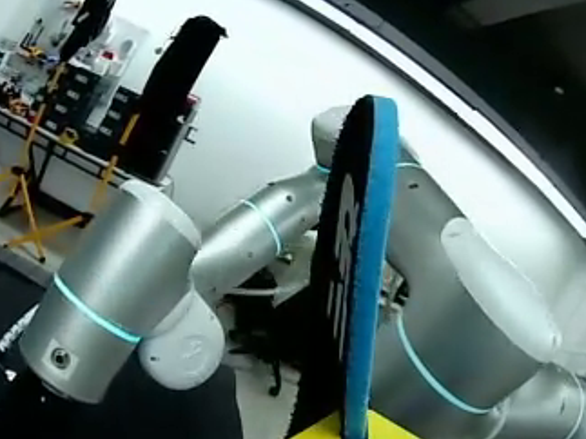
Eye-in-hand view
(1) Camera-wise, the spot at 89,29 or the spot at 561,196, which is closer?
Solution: Looking at the spot at 89,29 and the spot at 561,196, the camera sits closer to the spot at 89,29.
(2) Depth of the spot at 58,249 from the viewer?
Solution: The spot at 58,249 is at a depth of 2.49 m.
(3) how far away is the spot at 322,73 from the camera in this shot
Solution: The depth of the spot at 322,73 is 3.03 m.
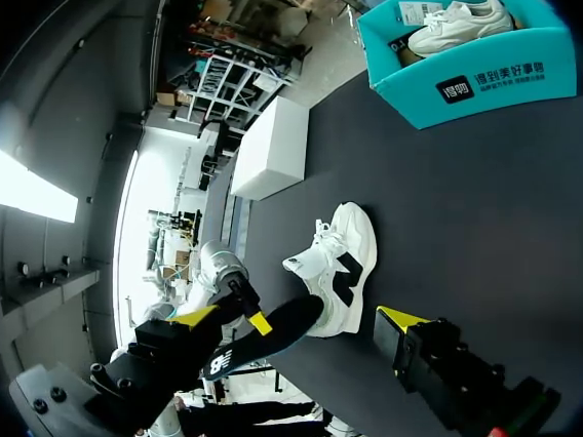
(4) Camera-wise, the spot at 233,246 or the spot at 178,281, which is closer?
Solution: Looking at the spot at 233,246 and the spot at 178,281, the camera sits closer to the spot at 233,246.
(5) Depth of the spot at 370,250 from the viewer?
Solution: The spot at 370,250 is at a depth of 0.40 m.
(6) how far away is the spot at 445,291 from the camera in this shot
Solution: The depth of the spot at 445,291 is 0.27 m.
